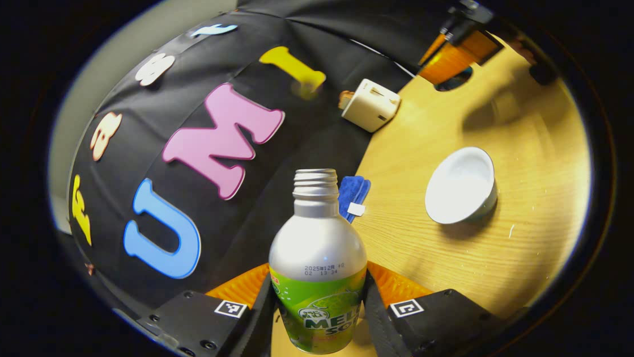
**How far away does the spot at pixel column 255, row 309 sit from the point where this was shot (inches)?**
Looks like 2.5 inches.

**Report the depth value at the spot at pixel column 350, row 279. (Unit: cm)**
8.4 centimeters, roughly.

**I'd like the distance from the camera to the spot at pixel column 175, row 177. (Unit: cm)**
It's 42.6 centimeters away.

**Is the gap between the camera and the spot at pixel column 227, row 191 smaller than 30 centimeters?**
No

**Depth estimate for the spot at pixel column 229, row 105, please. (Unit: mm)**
Estimated at 508 millimeters.

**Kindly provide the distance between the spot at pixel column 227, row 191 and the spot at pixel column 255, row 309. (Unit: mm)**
They're about 468 millimeters apart.

